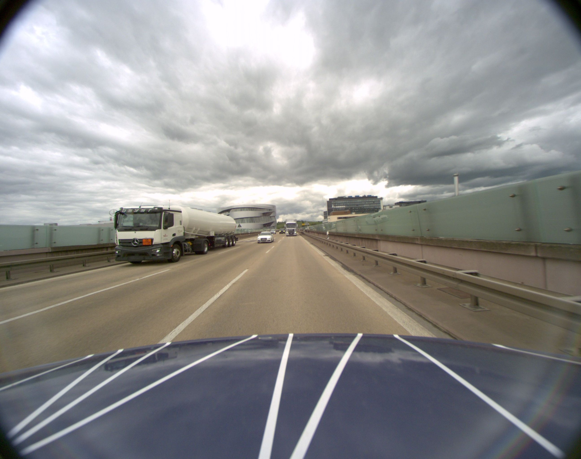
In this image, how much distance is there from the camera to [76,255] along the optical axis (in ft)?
34.7

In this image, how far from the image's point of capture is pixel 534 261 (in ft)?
10.6

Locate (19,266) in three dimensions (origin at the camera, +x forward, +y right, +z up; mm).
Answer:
(7367, -9815, -1247)

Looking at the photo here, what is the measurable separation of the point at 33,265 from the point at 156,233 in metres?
4.07

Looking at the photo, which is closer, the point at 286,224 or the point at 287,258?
the point at 287,258

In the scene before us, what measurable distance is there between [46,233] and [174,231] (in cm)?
514

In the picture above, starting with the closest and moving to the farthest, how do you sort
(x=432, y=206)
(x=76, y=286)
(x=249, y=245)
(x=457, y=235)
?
1. (x=457, y=235)
2. (x=432, y=206)
3. (x=76, y=286)
4. (x=249, y=245)

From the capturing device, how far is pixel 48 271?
933cm

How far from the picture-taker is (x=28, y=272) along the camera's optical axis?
28.3 ft

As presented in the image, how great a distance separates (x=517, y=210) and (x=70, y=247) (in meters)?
16.6

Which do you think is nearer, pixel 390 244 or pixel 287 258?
pixel 390 244

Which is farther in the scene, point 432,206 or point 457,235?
point 432,206

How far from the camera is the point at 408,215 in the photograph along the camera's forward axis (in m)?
6.58

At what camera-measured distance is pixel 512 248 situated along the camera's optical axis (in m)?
3.67

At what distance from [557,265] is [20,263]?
1596 cm

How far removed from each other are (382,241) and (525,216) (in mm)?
5273

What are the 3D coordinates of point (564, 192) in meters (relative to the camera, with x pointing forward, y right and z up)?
(2.90, 3.88, 0.56)

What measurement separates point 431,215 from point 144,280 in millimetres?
9796

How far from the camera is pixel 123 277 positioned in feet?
26.5

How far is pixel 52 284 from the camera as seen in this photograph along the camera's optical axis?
7222 mm

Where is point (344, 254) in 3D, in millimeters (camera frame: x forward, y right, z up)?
(11747, 3027, -1311)

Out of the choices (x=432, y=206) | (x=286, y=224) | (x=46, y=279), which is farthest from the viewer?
(x=286, y=224)

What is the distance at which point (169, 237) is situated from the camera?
417 inches
